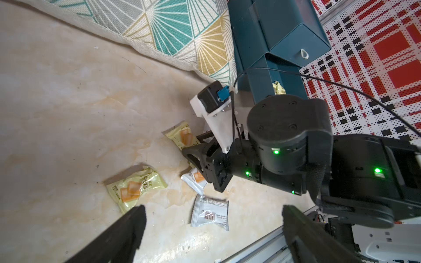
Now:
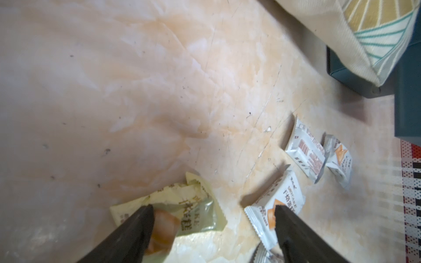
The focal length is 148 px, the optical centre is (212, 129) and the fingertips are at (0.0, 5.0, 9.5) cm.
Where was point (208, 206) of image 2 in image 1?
[155, 176]
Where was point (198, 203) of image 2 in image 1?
[150, 175]
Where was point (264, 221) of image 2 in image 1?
[192, 179]
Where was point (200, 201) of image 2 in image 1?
[151, 175]
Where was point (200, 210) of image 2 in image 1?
[151, 178]
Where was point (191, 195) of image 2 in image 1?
[145, 173]
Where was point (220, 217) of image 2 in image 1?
[163, 181]
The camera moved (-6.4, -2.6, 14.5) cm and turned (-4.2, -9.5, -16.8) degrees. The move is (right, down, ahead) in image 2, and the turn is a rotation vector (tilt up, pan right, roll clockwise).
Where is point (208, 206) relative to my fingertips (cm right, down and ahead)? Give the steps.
Match in image 1: (155, 176)
Lens distortion: small
Corrected for the turn = (155, 176) rotated by (4.2, 9.5, 16.8) degrees = (173, 149)
Shift in y = 149 - 206 = -57 px
Pixels from centre = 149 - 129 = 20 px
Depth = (focal length * move down - pixels from centre * move ahead) / shift = (148 * (-2.6) - 20 * 14.5) / (-57) = (-384.8 - 290) / (-57) = -674.8 / (-57) = 11.8 cm
Right of the camera ~ -0.3 cm
Down from the camera ~ 5.7 cm
Offset = (right, down, depth) - fingertips = (-0.3, 5.7, 11.8) - (0.0, 5.0, 9.5) = (-0.3, 0.7, 2.3) cm
Between the fingers? no
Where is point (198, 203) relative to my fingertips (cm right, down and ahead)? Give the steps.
Match in image 1: (150, 175)
Lens distortion: small
Corrected for the turn = (150, 175) rotated by (4.2, 9.5, 16.8) degrees = (169, 146)
Shift in y = 146 - 203 = -57 px
Pixels from centre = 146 - 129 = 17 px
Depth = (focal length * move down - pixels from centre * move ahead) / shift = (148 * (-2.6) - 17 * 14.5) / (-57) = (-384.8 - 246.5) / (-57) = -631.3 / (-57) = 11.1 cm
Right of the camera ~ -1.1 cm
Down from the camera ~ 5.2 cm
Offset = (right, down, depth) - fingertips = (-1.1, 5.2, 11.1) - (0.0, 5.0, 9.5) = (-1.1, 0.2, 1.6) cm
Between the fingers? maybe
